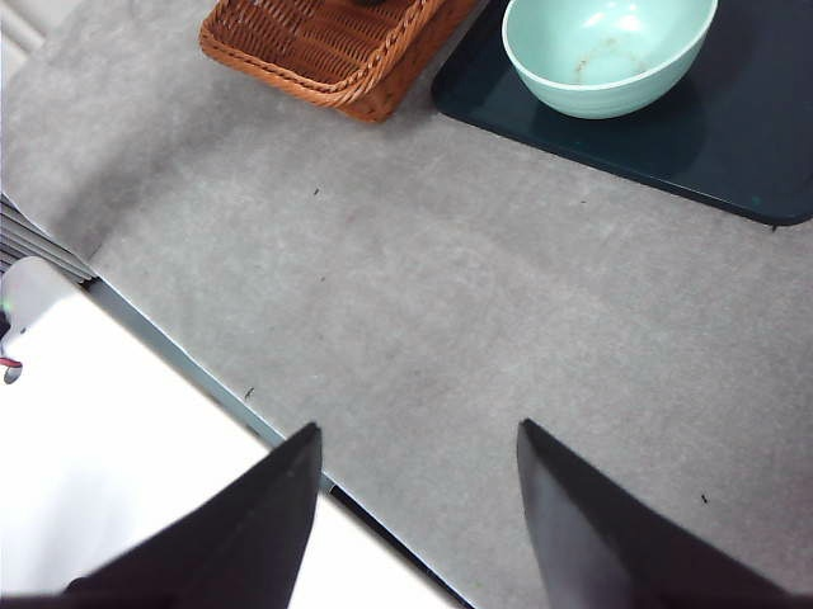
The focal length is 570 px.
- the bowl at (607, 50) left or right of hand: Right.
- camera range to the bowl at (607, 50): 39.0 cm.
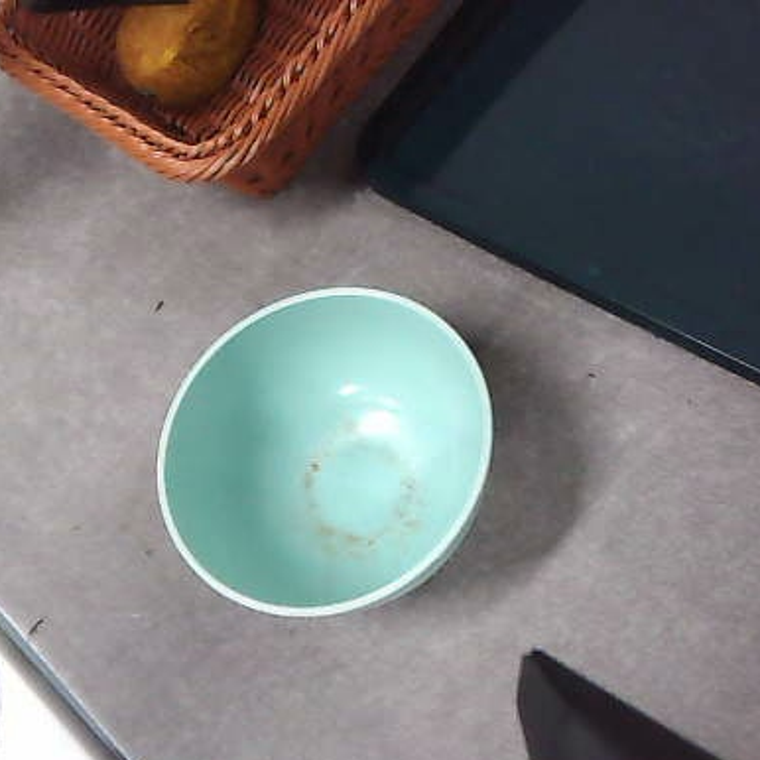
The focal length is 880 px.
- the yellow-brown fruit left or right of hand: Left.
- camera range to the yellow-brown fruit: 41.5 cm.
